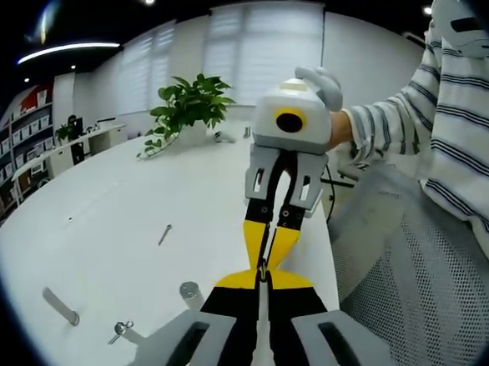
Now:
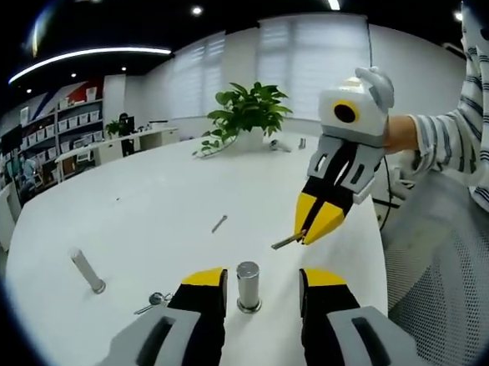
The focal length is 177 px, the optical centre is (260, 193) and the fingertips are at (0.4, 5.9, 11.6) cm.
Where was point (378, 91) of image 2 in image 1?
[325, 94]
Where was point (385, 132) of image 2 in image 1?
[331, 138]
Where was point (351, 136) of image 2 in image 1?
[295, 146]
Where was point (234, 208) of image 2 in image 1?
[180, 213]
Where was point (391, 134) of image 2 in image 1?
[333, 136]
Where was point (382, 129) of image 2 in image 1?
[329, 136]
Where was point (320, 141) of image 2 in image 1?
[254, 152]
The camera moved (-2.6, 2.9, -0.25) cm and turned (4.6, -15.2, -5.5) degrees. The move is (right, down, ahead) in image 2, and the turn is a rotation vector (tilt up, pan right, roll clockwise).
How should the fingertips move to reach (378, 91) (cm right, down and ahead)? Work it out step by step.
Same point in image 1: (325, 94)
Lens distortion: too large to triangulate
Depth by eye: about 12.3 cm
Right of the camera: about 11.5 cm
Down from the camera: about -10.0 cm
Offset = (right, down, depth) - fingertips = (11.5, -10.0, 12.3) - (0.4, 5.9, 11.6) = (11.1, -15.9, 0.7) cm
Between the fingers? no
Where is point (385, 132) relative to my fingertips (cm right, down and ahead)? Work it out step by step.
Same point in image 1: (331, 138)
Lens distortion: too large to triangulate
Depth by eye: about 15.1 cm
Right of the camera: about 13.7 cm
Down from the camera: about -6.6 cm
Offset = (right, down, depth) - fingertips = (13.7, -6.6, 15.1) - (0.4, 5.9, 11.6) = (13.3, -12.5, 3.5) cm
Between the fingers? no
